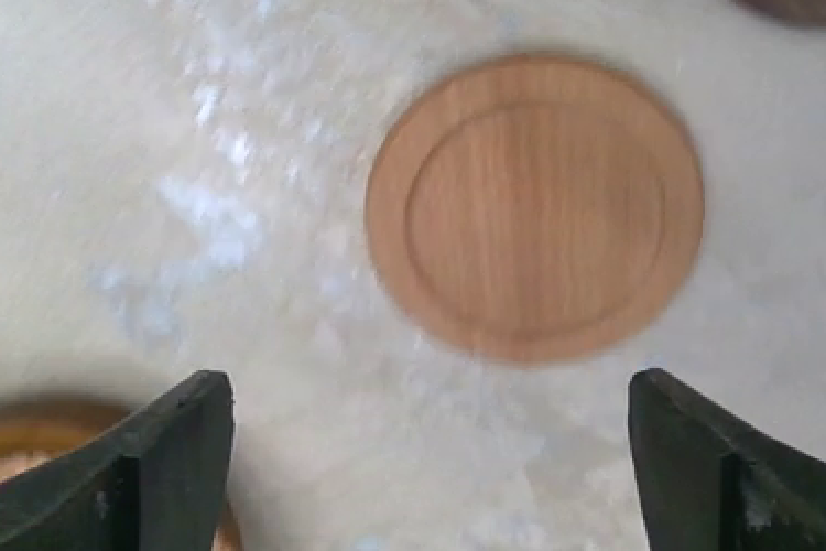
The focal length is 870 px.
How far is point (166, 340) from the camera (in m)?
0.259
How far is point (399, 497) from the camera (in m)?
0.285
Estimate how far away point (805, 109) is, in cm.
22.0
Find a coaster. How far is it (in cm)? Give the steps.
Location: (536, 195)
Opposite edges: (366, 209), (701, 209)
Apparent size = 701 - 366 = 335 px
True size ≈ 8.9 cm
Depth = focal length × true size / apparent size = 870 × 8.9 / 335 = 23.1 cm
